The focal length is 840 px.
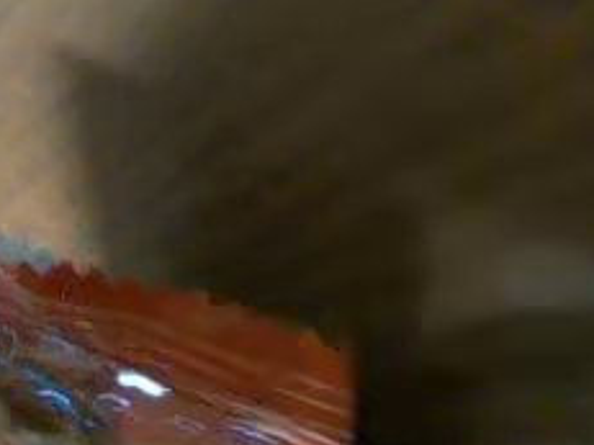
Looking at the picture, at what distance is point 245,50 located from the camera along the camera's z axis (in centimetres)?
8.5

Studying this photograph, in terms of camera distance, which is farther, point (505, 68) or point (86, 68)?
point (86, 68)

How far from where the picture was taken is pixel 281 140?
86mm

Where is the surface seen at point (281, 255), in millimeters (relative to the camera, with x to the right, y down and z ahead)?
(-2, 4, 91)

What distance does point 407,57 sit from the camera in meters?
0.075

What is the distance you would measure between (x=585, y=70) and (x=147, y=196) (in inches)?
2.01

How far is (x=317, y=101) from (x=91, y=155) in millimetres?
35

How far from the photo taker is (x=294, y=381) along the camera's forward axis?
8.1 cm

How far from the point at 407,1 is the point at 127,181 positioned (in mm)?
43

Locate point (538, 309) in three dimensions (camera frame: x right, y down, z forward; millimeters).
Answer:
(19, 7, 76)

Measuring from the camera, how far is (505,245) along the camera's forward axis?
0.076m

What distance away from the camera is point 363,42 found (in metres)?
0.077

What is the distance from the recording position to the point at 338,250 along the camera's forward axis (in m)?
0.086

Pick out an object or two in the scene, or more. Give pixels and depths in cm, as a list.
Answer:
- candy bar (145, 425): 8.6 cm

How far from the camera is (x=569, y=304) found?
7.4cm

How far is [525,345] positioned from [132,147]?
4.8 cm

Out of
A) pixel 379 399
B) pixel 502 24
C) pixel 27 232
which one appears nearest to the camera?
pixel 502 24

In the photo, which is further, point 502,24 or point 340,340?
point 340,340
